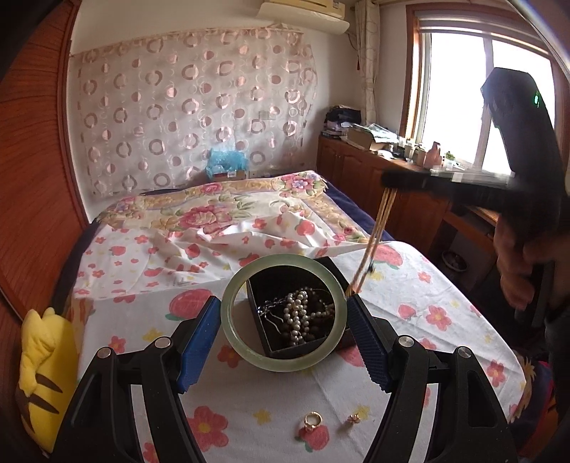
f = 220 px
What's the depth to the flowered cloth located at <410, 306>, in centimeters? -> 31.9 centimeters, roughly.
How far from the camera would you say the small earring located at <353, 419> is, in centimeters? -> 17.6 centimeters.
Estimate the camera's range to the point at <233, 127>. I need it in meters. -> Looks like 1.769 meters.
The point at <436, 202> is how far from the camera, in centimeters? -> 112.7 centimeters, roughly.
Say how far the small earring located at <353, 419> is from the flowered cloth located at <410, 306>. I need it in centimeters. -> Estimated: 21.6 centimeters.
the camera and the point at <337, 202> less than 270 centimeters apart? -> Yep.
